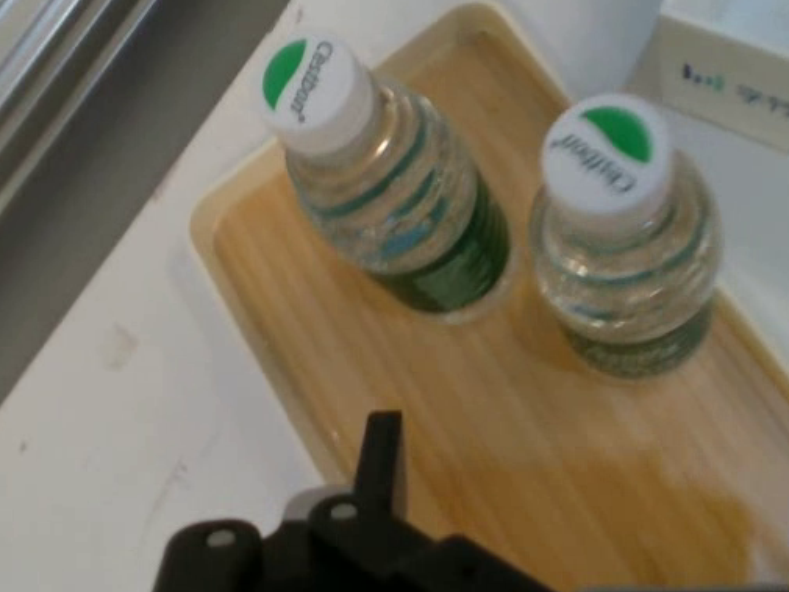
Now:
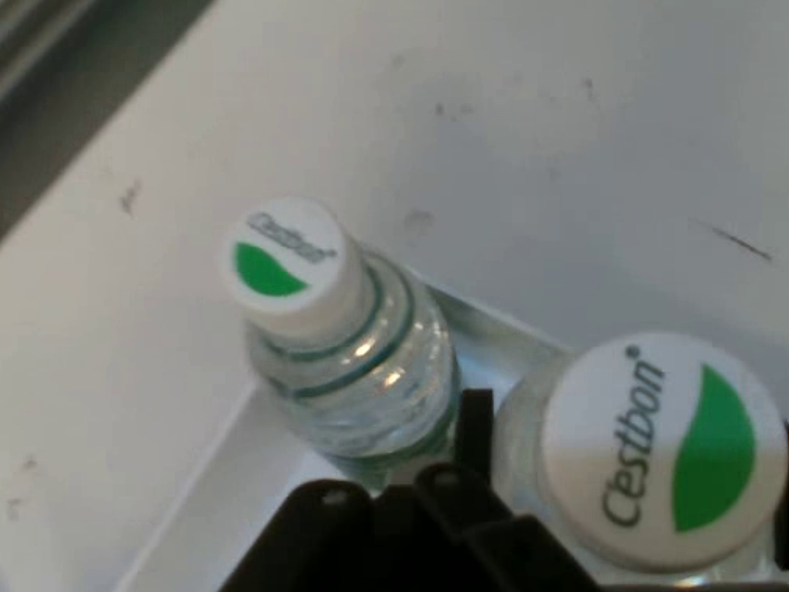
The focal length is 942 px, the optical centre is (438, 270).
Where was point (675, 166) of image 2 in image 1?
out of view
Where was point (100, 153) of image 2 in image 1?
out of view
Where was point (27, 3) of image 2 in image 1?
out of view
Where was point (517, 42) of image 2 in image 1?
out of view
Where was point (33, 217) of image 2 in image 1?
out of view
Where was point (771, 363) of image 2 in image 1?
out of view
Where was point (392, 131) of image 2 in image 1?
out of view
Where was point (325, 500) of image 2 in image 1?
on the gripper
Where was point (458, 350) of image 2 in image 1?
out of view
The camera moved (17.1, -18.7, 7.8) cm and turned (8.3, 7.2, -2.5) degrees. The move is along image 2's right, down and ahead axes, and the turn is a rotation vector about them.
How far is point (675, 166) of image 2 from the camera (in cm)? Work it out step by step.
Match in image 1: out of view, so can't triangulate
Estimated depth ≈ 42.7 cm
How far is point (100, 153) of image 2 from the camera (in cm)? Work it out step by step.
Match in image 1: out of view, so can't triangulate
Estimated depth ≈ 48.0 cm
